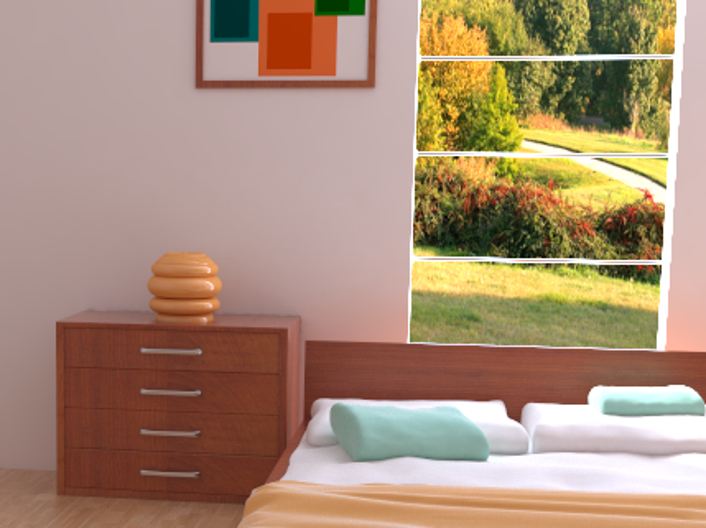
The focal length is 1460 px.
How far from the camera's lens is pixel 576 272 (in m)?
7.37

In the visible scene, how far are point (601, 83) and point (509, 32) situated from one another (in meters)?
0.50

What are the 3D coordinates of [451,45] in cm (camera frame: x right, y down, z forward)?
(47, -105, 731)

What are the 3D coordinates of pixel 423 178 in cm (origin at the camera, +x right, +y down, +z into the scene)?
(34, -42, 735)

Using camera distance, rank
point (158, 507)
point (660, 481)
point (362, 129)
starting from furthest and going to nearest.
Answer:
point (362, 129) > point (158, 507) > point (660, 481)

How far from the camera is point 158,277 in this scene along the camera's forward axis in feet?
16.7

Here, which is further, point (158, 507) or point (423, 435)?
point (158, 507)

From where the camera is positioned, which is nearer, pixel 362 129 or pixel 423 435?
pixel 423 435

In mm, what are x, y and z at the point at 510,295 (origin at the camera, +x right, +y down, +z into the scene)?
(774, 161, 7392)

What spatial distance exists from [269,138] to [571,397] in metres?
1.41

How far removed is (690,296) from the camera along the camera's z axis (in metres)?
5.27

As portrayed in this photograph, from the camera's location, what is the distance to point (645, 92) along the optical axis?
7288mm

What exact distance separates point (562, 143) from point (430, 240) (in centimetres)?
78

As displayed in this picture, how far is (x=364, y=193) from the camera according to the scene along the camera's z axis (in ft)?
17.4

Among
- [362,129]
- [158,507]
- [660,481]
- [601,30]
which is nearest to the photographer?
[660,481]

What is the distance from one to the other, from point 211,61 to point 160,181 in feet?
1.54

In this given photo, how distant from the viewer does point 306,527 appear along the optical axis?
11.2 ft

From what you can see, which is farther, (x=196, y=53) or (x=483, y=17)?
(x=483, y=17)

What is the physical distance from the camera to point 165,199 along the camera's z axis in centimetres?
537

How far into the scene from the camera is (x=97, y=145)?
5.37 m

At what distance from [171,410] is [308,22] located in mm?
1463

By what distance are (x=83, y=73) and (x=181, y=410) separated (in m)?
1.32

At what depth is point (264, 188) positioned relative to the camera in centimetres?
534
